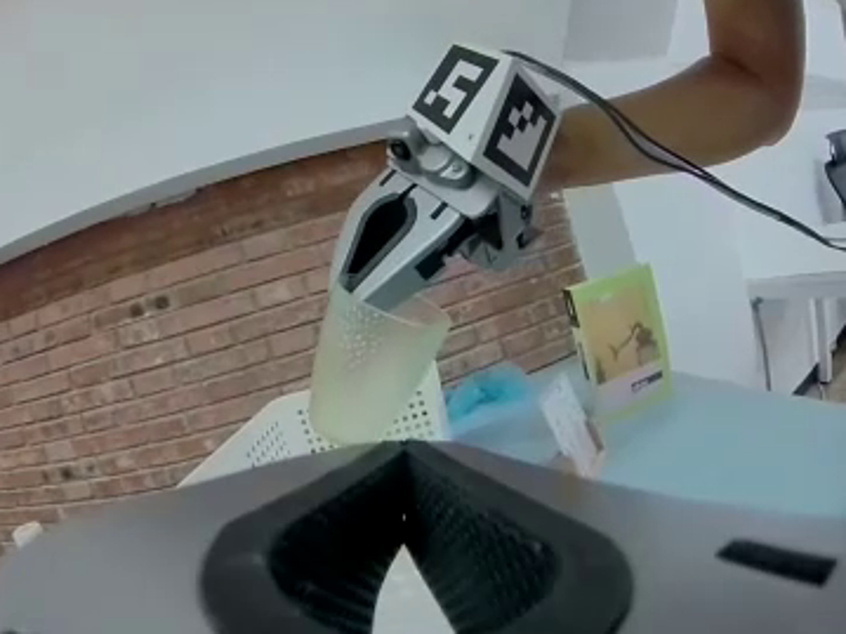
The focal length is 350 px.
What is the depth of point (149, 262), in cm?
74.3
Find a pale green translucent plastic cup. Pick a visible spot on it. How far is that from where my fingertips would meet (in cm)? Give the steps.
Where the fingertips would meet: at (427, 437), depth ≈ 11.0 cm
Pale green translucent plastic cup: at (373, 354), depth ≈ 22.2 cm
Ahead = object depth - fingertip depth = 22.2 - 11.0 = 11.2 cm
Right of the fingertips ≈ -2.7 cm
Down from the fingertips ≈ -0.2 cm
Distance = sqrt(ahead^2 + right^2 + down^2) = sqrt(11.2^2 + (-2.7)^2 + (-0.2)^2) = 11.5 cm
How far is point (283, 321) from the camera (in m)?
0.79
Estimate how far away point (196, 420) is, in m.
0.74
